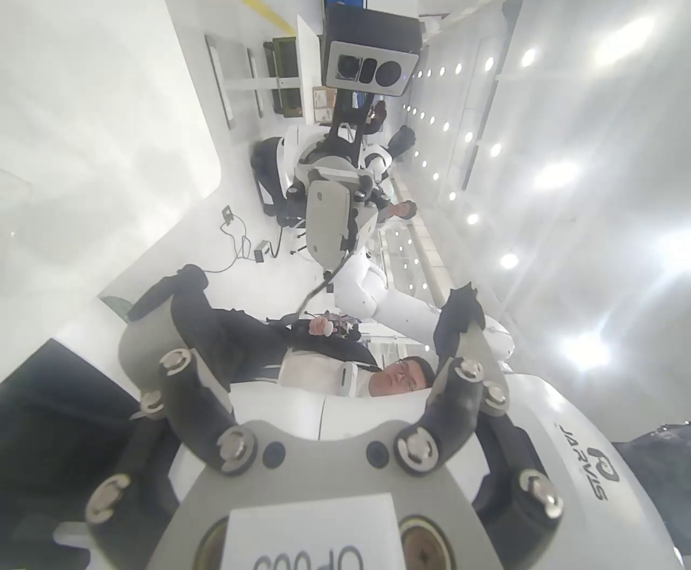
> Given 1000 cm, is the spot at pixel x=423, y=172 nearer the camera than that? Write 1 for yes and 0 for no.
1
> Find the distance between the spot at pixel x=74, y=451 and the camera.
49.8 cm.
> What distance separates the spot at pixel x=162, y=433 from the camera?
6.6 cm.
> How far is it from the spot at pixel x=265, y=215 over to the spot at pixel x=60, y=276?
233.6 cm.
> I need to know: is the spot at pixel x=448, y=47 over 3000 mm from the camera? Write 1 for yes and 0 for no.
1
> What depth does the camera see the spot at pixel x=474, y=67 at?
487.0 cm.
